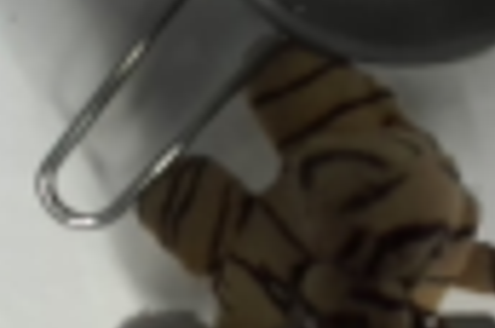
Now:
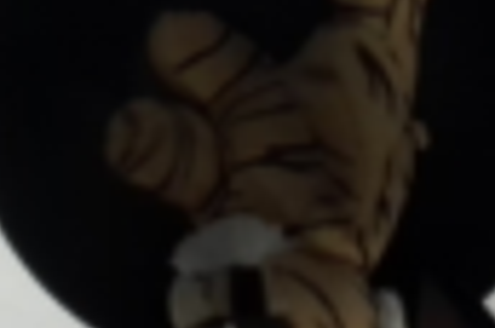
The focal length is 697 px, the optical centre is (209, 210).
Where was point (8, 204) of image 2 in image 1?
out of view
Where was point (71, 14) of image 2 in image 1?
out of view
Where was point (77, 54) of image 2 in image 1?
out of view
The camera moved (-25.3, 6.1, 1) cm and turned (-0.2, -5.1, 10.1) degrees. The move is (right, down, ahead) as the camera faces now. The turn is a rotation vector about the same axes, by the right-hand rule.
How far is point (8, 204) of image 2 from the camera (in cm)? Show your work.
Same point in image 1: out of view, so can't triangulate
Depth ≈ 20.5 cm
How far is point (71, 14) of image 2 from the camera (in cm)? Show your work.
Same point in image 1: out of view, so can't triangulate
Depth ≈ 22.2 cm
